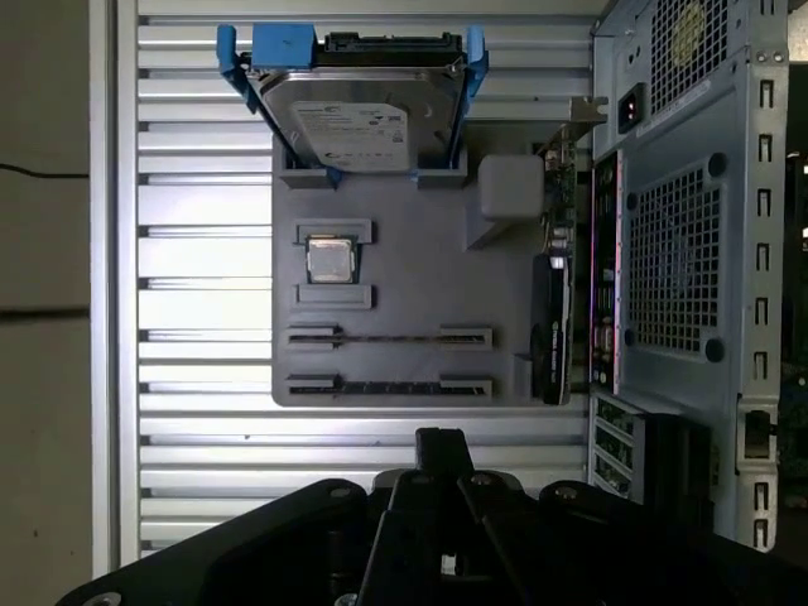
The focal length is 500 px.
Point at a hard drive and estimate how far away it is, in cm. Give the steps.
Pixel: (351, 104)
Opposite edges: (244, 96), (470, 101)
Span in the image = √((470 - 244)² + (101 - 96)²) = 226 px
True span ≈ 10.9 cm
Depth = focal length · true span / span in the image = 500 · 10.9 / 226 = 24.1 cm
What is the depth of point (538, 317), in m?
0.317
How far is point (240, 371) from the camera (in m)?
0.374
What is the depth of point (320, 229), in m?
0.356
